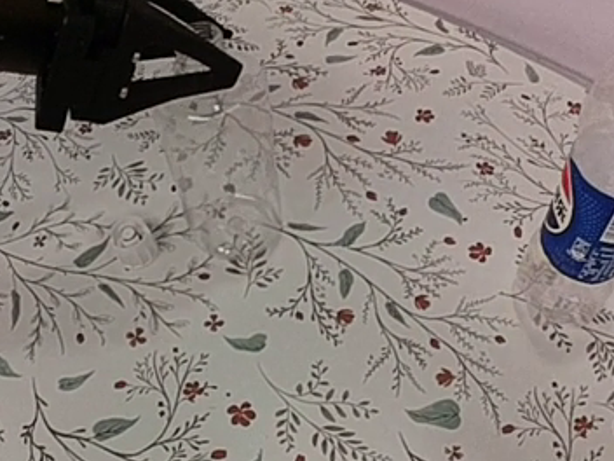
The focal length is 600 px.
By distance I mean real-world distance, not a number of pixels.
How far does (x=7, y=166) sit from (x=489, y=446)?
0.458 meters

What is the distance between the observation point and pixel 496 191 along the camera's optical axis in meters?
0.448

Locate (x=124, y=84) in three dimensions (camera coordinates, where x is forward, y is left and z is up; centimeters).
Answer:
(26.8, 8.6, 7.0)

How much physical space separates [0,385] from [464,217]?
35.8cm

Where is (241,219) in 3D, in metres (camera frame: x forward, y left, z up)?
(0.444, 0.049, 0.009)

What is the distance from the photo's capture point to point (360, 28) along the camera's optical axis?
58.0 cm

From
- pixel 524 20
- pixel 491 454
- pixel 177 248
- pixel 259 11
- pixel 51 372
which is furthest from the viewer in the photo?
pixel 259 11

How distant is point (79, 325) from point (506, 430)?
0.970 ft

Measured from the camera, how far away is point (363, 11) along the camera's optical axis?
59.8 centimetres

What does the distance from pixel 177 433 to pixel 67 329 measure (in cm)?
11.6

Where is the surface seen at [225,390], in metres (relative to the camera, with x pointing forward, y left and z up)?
(0.364, 0.050, -0.101)

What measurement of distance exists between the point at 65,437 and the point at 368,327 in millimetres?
212

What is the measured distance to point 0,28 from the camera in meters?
0.229

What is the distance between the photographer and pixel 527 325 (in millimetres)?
380

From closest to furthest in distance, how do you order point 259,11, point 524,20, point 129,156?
point 129,156, point 524,20, point 259,11

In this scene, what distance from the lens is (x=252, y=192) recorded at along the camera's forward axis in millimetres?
457

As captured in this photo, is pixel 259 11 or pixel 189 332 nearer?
pixel 189 332

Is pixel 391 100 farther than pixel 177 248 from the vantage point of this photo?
Yes

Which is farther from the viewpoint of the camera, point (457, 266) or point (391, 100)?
point (391, 100)

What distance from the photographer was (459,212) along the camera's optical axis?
0.438m

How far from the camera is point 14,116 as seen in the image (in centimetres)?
53.9

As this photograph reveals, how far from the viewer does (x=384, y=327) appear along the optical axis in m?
0.386

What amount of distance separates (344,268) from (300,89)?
7.57 inches
